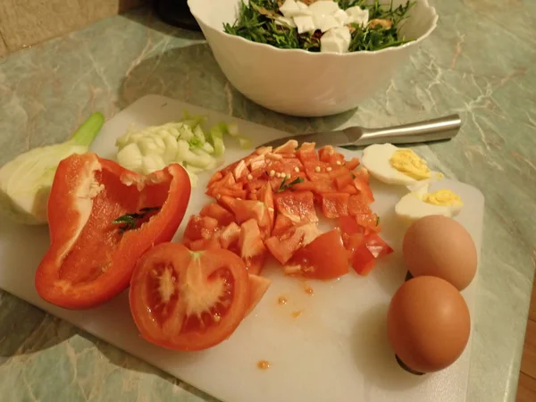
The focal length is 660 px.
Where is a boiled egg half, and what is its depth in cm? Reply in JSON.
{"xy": [397, 165], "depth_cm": 46.3}
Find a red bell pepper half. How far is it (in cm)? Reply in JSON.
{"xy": [99, 230], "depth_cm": 40.8}
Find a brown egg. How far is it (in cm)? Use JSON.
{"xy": [428, 323], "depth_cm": 34.9}
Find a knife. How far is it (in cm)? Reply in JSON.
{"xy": [382, 134], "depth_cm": 50.0}
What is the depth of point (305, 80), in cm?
46.8
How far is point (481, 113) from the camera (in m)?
0.572
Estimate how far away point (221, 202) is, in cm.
44.1
